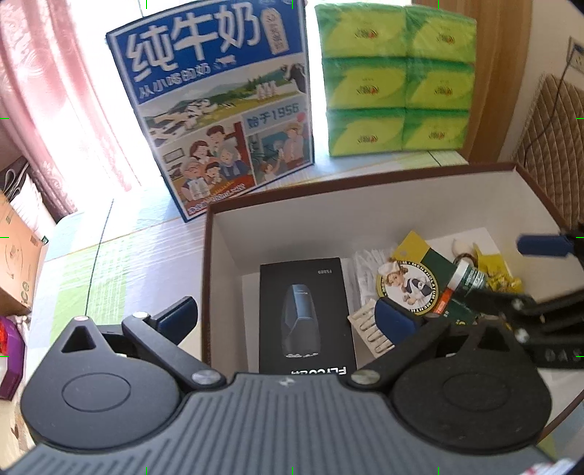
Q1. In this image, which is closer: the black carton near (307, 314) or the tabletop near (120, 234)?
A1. the black carton

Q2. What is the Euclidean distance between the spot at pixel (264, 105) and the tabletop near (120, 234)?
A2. 30 centimetres

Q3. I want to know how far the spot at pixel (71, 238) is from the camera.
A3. 39 centimetres

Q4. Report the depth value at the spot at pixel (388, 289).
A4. 24 centimetres

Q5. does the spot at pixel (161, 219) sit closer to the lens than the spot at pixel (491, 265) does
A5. no

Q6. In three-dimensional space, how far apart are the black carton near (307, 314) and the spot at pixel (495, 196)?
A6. 27 centimetres

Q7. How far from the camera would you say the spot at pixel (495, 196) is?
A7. 26 centimetres

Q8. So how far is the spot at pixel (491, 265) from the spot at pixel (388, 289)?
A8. 17 centimetres

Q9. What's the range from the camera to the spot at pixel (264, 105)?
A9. 32 centimetres

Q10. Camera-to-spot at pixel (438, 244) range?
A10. 31 centimetres

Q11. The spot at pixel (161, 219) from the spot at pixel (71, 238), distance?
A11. 21 centimetres

